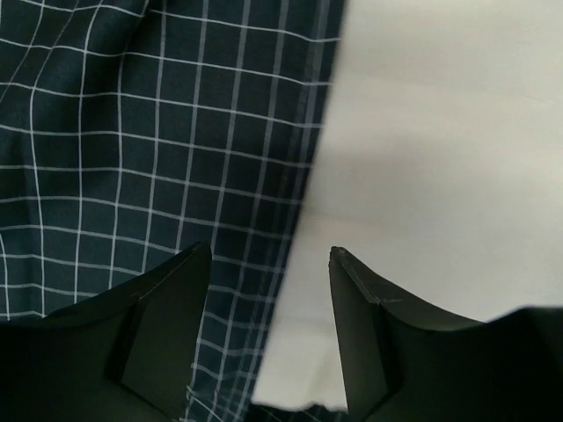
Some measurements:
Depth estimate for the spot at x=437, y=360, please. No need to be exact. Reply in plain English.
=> That's 5 cm.
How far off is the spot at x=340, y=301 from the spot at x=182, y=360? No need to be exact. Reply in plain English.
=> Estimated: 6 cm.
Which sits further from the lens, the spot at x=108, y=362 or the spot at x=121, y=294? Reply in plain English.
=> the spot at x=121, y=294
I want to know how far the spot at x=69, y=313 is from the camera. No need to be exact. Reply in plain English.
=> Approximately 7 cm.
